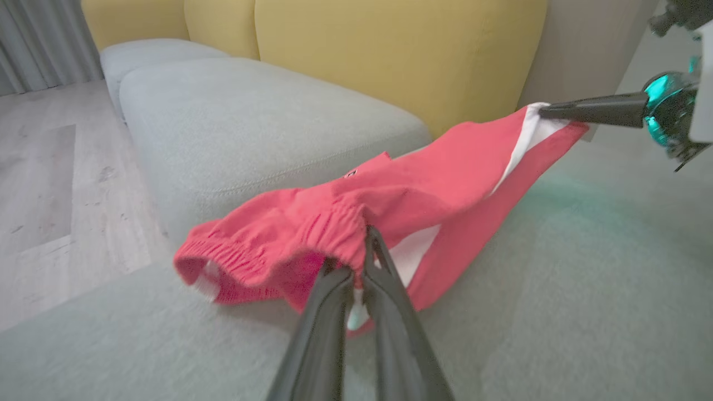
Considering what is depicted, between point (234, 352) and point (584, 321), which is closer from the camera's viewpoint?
point (234, 352)

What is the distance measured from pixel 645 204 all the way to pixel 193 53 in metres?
1.670

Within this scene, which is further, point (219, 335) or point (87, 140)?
point (87, 140)

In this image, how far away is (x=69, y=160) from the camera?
1122mm

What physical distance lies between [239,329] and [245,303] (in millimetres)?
20

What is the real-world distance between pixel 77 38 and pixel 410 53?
3.098 meters

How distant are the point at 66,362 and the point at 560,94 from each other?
100.6 centimetres

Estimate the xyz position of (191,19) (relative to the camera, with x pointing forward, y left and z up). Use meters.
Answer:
(1.771, 1.116, 1.309)

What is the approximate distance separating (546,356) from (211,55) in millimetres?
1599

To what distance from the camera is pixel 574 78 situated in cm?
67.9

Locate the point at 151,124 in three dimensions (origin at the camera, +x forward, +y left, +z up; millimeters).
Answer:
(564, 438, 190)

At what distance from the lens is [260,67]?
0.994 meters

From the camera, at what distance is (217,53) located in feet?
4.416

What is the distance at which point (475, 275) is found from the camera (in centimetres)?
21.2

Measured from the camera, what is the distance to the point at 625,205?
30.5 cm

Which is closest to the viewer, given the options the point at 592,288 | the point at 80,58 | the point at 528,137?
the point at 592,288

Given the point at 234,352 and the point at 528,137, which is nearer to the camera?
the point at 234,352

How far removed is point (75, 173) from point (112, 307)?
129.3 cm

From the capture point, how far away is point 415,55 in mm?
653

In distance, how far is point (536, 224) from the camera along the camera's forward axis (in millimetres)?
265

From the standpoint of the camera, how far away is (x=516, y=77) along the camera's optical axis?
2.245 feet

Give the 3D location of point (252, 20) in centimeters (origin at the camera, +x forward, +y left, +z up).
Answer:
(122.0, 48.0, 88.5)

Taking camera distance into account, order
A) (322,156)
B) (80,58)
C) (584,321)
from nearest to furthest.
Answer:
(584,321), (322,156), (80,58)
